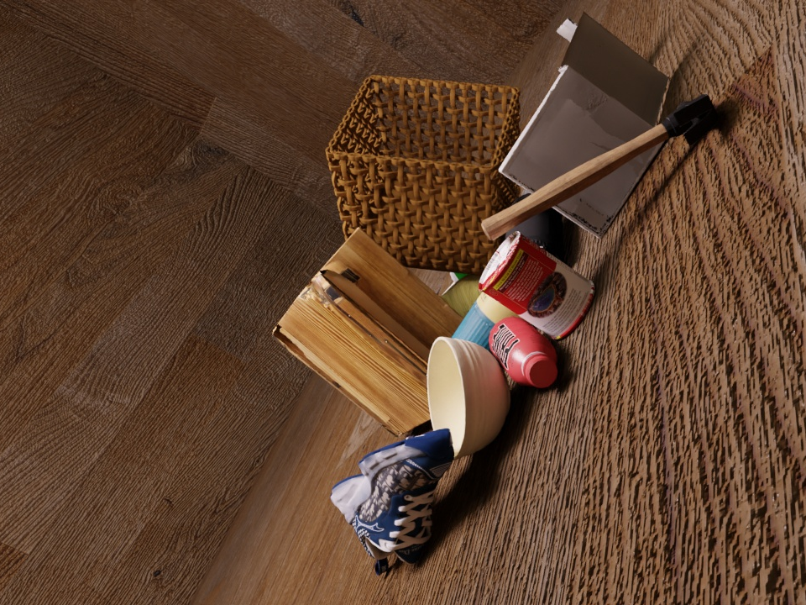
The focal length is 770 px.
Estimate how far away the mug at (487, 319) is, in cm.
109.9
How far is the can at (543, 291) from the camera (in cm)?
94.5
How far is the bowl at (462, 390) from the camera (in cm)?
95.4
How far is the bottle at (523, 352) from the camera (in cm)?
92.8
